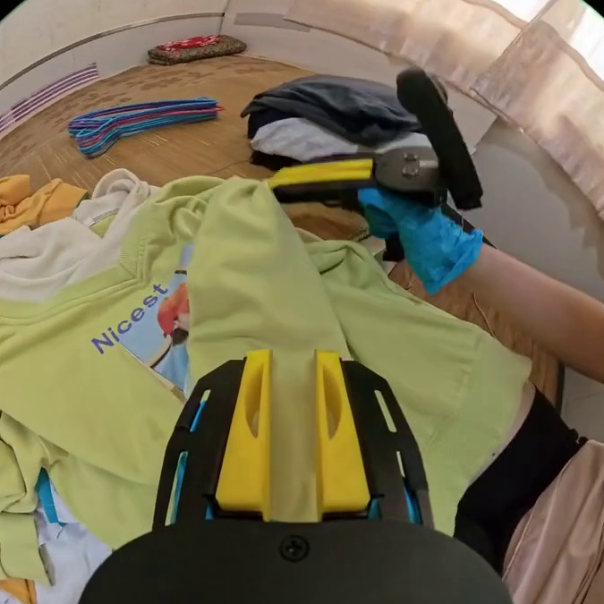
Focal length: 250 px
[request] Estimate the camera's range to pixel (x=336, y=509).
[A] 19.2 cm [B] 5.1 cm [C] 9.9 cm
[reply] B
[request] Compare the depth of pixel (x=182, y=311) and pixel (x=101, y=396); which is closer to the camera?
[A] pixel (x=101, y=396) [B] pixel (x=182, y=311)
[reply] A
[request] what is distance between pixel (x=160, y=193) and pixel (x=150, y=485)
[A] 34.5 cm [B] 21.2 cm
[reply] A
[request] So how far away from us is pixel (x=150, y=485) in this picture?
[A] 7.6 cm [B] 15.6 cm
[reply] B
